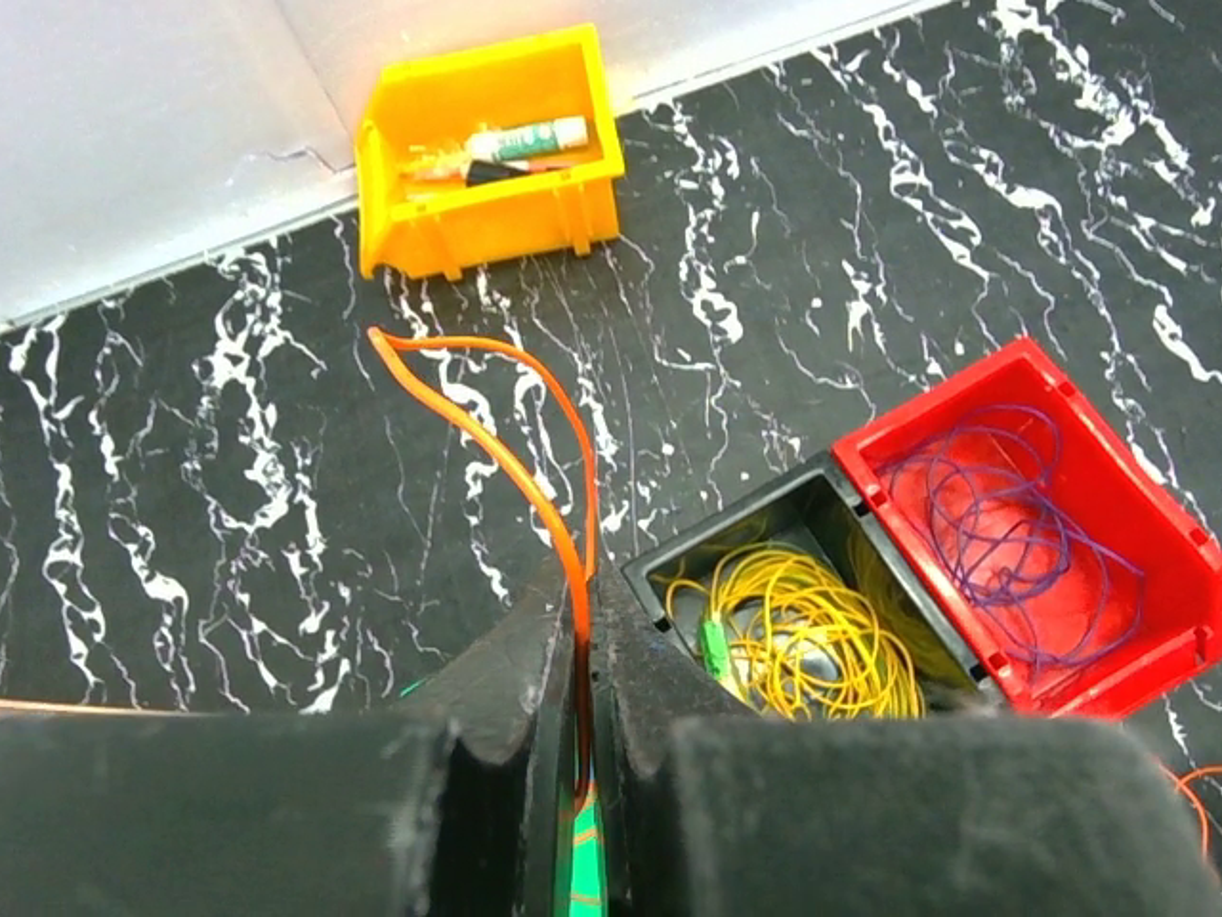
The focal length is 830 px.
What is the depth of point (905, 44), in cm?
58.6
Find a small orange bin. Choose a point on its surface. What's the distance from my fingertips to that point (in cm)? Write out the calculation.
Where the fingertips would meet: pixel (580, 564), depth ≈ 14.9 cm
Small orange bin: pixel (438, 230), depth ≈ 51.2 cm
Ahead = object depth − fingertip depth = 51.2 − 14.9 = 36.3 cm
Right of the fingertips ≈ -9.4 cm
Down from the fingertips ≈ -16.4 cm
Distance = √(ahead² + right² + down²) = √(36.3² + (-9.4)² + (-16.4)²) = 40.9 cm
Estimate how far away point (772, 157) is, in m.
0.57
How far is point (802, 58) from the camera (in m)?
0.59
